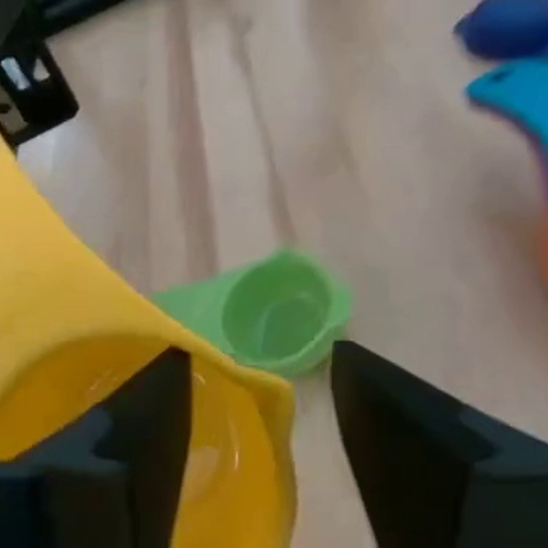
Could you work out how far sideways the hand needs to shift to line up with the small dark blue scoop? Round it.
Right: 7 inches
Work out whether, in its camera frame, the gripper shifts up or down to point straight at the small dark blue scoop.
Up
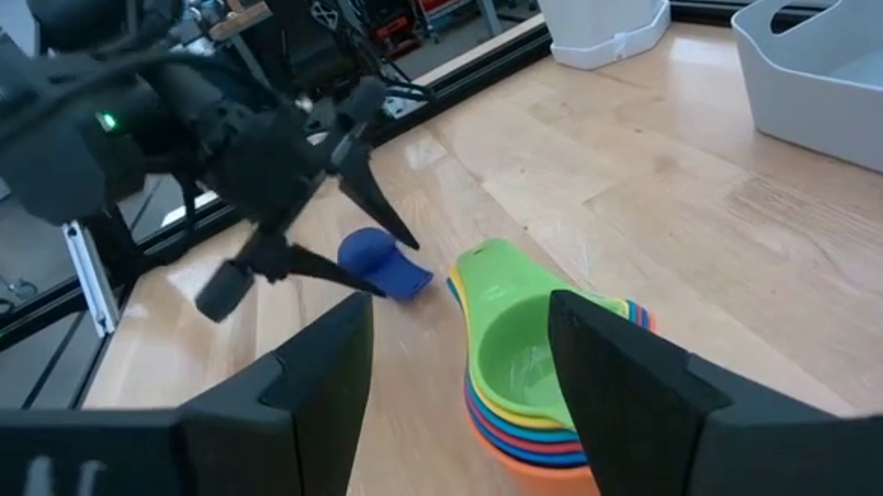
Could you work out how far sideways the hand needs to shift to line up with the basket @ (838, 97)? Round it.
Right: 9 inches
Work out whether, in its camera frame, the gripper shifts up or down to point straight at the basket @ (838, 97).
Up
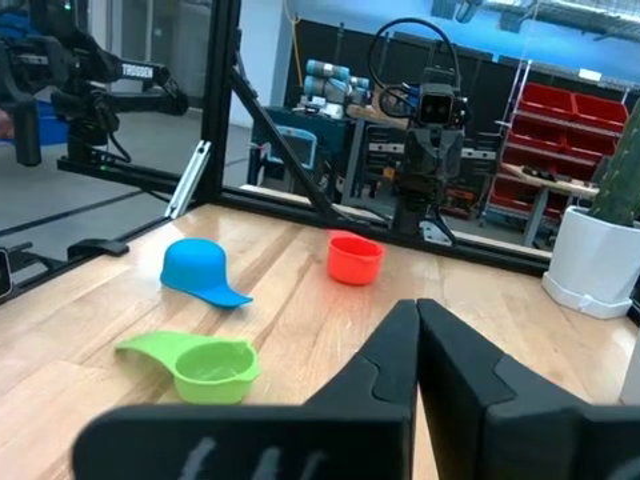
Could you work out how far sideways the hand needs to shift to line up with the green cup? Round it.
Left: 5 inches
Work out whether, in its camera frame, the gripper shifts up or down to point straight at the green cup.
Down
